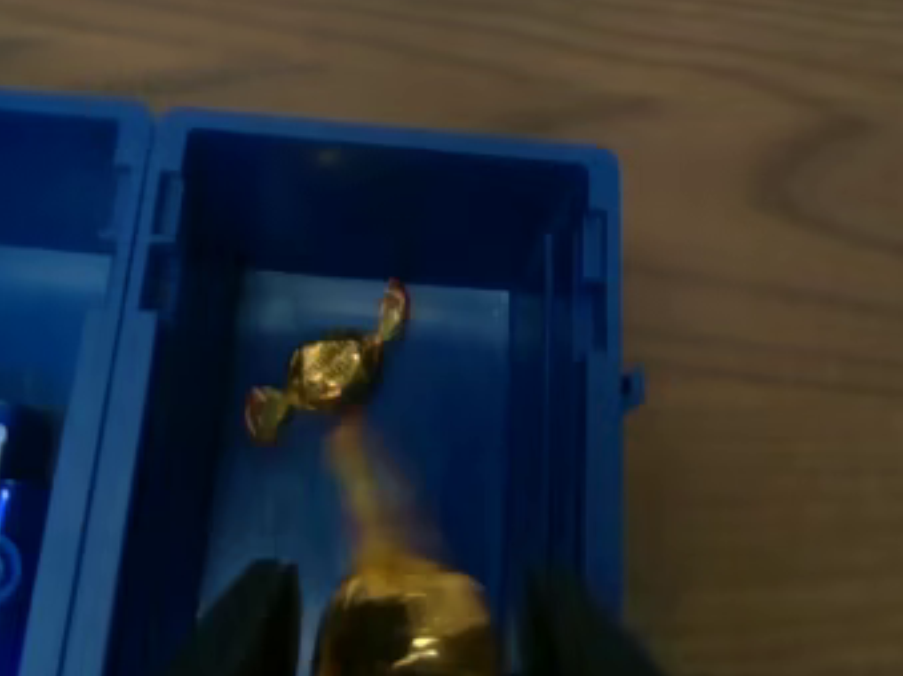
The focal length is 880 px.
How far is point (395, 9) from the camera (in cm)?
29.4
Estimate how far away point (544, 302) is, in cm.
21.9
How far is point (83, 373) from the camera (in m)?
0.169
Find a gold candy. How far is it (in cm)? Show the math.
Location: (334, 365)
Edge pixels: (250, 433), (406, 317)
Span in pixels = √((406 - 250)² + (433 - 317)²) = 194 px
Actual span ≈ 5.5 cm
Distance = focal length × actual span / span in pixels = 880 × 5.5 / 194 = 24.9 cm
